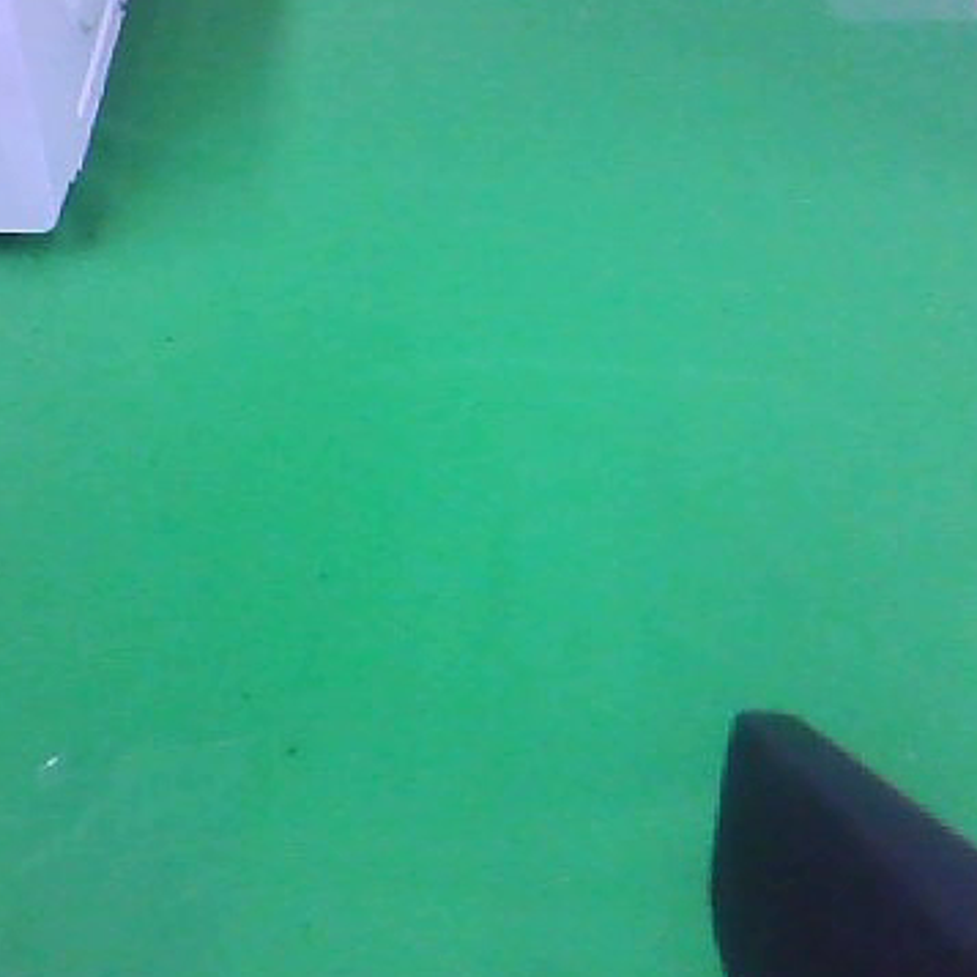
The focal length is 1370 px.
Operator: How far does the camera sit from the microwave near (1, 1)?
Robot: ~17.6 in.
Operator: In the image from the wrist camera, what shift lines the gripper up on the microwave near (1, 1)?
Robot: Left 3.9 in and up 1.8 in.
